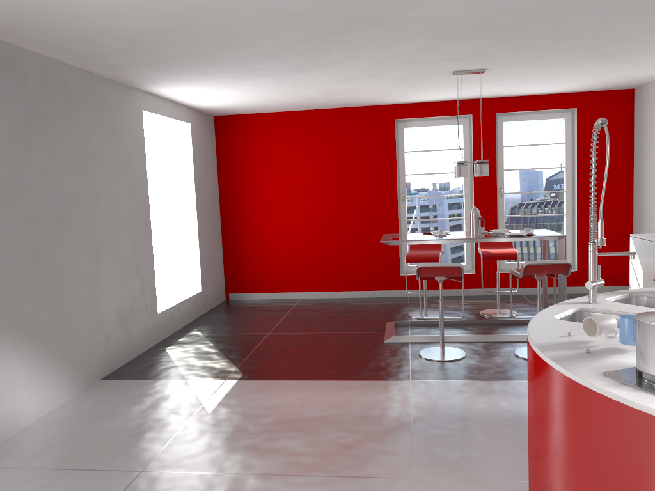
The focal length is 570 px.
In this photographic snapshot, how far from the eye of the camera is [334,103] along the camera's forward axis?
7.27 meters

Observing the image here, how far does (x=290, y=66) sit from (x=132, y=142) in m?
1.75

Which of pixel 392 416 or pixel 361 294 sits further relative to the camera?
pixel 361 294

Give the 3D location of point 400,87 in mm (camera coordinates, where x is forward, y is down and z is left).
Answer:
(6262, -1748, -808)

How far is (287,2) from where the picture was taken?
3.27 metres

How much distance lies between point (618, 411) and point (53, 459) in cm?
310

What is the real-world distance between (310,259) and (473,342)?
3.07 metres

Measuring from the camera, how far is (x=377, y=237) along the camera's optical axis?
7755 millimetres

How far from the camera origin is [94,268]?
4.77 m

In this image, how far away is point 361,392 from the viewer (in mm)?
4223

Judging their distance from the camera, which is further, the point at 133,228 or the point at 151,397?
the point at 133,228

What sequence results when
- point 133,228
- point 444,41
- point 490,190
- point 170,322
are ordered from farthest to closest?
point 490,190, point 170,322, point 133,228, point 444,41

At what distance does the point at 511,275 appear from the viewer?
199 inches

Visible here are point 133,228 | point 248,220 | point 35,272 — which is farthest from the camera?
point 248,220

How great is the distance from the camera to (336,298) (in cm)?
790

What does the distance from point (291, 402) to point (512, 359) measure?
1990mm

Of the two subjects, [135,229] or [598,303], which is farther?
[135,229]

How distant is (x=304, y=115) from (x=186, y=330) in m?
3.29

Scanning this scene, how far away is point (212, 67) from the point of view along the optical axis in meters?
4.86

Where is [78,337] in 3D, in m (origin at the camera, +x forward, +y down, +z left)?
(4.52, 0.73, 1.98)

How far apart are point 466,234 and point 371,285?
2332mm

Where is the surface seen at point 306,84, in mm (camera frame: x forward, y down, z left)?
(5851, -1659, 214)

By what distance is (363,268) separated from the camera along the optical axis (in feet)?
25.7
